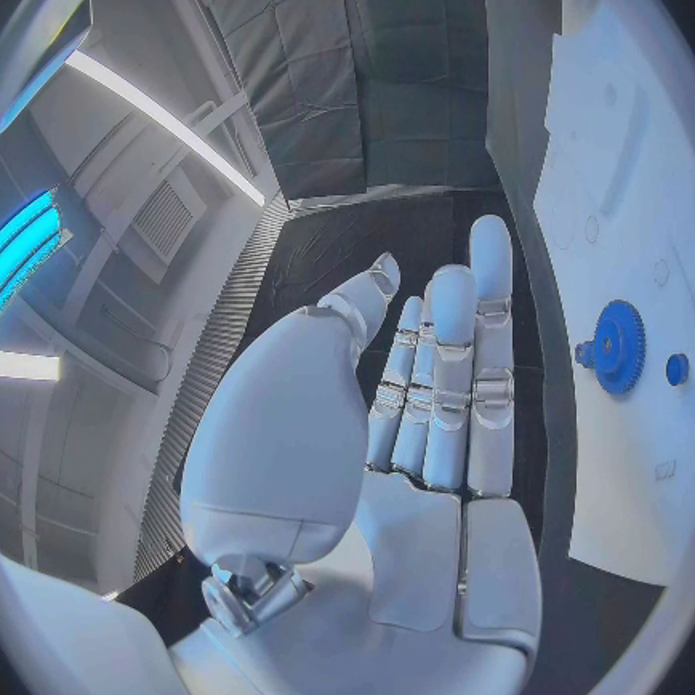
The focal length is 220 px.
* **depth reading for the surface at column 239, row 330:** 1.082 m
* **the surface at column 303, row 229 depth (from camera):** 1.264 m
* **the surface at column 202, row 281 vs the surface at column 335, row 136 depth delta:** 0.431 m
* **the surface at column 461, row 218 depth (from camera):** 0.889 m
